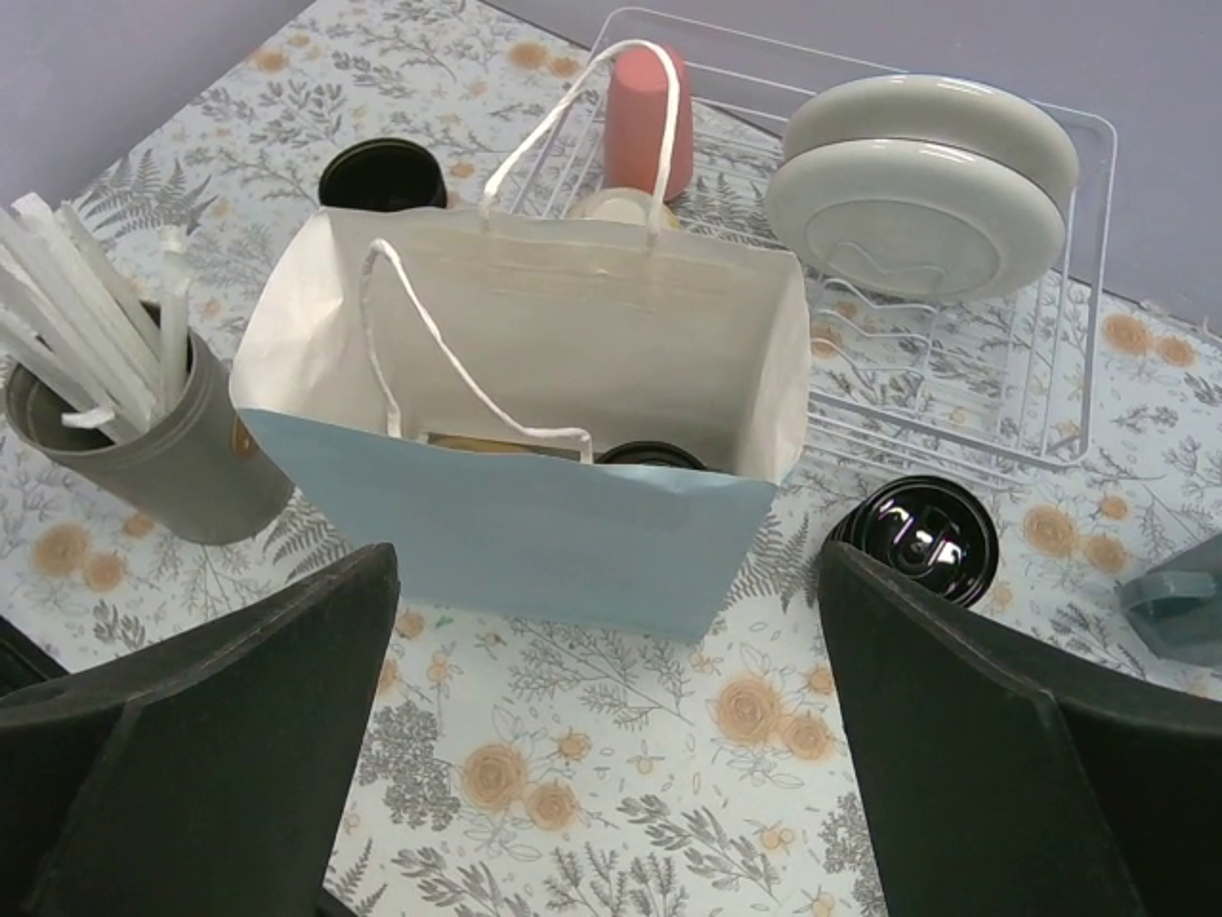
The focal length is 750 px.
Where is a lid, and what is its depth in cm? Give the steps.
Pixel: (923, 526)
Edge pixels: (873, 497), (996, 567)
Size in pixels = √((996 − 873)² + (567 − 497)²) = 142 px
True size ≈ 8.4 cm
Depth = focal length × true size / size in pixels = 750 × 8.4 / 142 = 44.4 cm
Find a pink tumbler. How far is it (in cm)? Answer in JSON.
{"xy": [638, 77], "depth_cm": 55.3}
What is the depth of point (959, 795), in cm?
8.8
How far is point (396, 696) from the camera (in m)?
0.501
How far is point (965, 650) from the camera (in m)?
0.090
